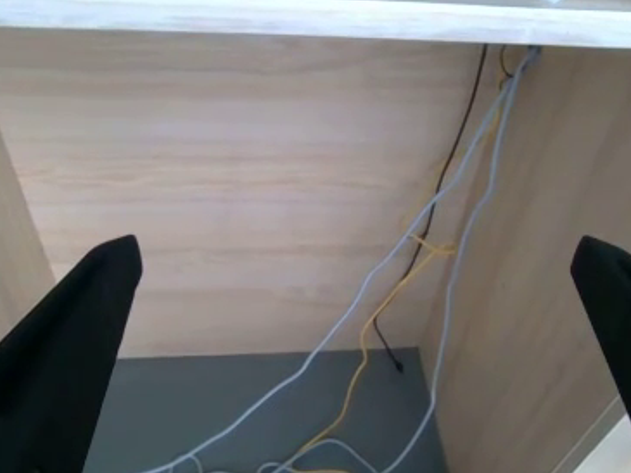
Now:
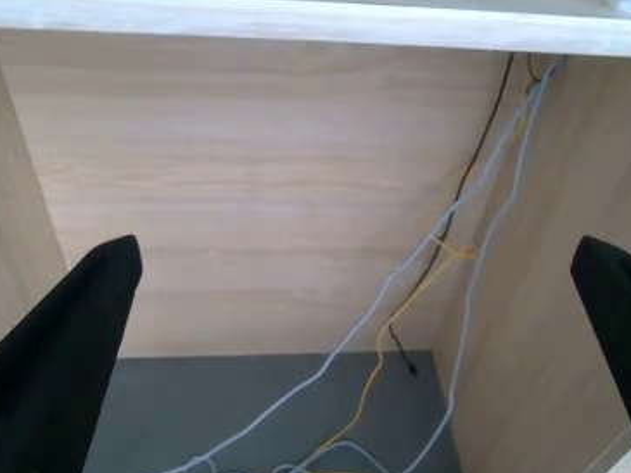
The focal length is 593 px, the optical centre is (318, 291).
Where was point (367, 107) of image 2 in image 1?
[343, 105]
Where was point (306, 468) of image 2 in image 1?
[292, 466]
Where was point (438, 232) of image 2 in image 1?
[417, 228]
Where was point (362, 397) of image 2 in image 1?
[347, 395]
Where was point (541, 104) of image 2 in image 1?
[514, 99]
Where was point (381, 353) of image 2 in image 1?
[365, 350]
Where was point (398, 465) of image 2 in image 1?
[383, 461]
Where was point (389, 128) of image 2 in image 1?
[367, 126]
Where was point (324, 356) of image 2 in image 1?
[305, 354]
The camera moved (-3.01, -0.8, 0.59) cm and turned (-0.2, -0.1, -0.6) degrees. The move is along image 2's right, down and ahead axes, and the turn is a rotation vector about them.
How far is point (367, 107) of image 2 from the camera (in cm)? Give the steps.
In image 1: (343, 105)
Lens distortion: small
Without the rotation = (343, 105) rotated by (0.2, 0.1, 0.6) degrees = (346, 103)
Parallax in x = 346 - 367 = -21 px
Pixels from centre = 346 - 318 = 28 px
Depth = (focal length * move right - pixels from centre * move ahead) / parallax = (593 * (-3.01) - 28 * 0.59) / (-21) = (-1784.93 - 16.52) / (-21) = -1801.45 / (-21) = 85.8 cm
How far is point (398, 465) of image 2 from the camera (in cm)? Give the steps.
In image 1: (383, 461)
Lens distortion: small
Without the rotation = (383, 461) rotated by (0.2, 0.1, 0.6) degrees = (382, 459)
Parallax in x = 382 - 398 = -16 px
Pixels from centre = 382 - 318 = 64 px
Depth = (focal length * move right - pixels from centre * move ahead) / parallax = (593 * (-3.01) - 64 * 0.59) / (-16) = (-1784.93 - 37.76) / (-16) = -1822.69 / (-16) = 113.9 cm
